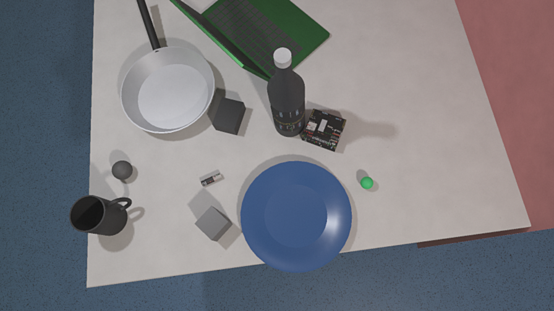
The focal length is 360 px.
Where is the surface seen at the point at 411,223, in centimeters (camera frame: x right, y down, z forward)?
(29.9, 15.0, 80.1)

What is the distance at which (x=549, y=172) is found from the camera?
702 millimetres

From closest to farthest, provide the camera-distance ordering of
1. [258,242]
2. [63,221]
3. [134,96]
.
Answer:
[258,242], [134,96], [63,221]

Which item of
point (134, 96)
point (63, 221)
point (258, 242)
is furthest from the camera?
point (63, 221)

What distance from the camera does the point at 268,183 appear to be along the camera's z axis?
839mm

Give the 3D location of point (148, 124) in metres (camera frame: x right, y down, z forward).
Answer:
(-0.323, -0.079, 0.907)

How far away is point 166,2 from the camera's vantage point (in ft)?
3.377

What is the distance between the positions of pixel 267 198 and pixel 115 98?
1.599 ft

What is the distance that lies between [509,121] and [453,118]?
0.113 metres

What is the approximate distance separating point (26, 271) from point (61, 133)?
2.245 feet

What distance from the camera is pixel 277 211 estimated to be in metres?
0.827

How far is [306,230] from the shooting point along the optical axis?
2.655ft

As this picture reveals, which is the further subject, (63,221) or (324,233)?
(63,221)

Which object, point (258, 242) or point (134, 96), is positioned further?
point (134, 96)

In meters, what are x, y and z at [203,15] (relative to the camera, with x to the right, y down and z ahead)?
(-0.202, -0.387, 0.992)

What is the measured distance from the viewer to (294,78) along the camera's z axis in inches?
26.42

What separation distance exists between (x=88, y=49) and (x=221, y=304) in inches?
60.89

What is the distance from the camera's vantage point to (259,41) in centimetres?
95.3

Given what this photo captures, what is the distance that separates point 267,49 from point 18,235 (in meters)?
1.585

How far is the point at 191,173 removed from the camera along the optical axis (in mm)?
873

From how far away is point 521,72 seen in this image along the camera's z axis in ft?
2.426

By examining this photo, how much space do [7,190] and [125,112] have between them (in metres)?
1.364

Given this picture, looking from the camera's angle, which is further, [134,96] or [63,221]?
[63,221]
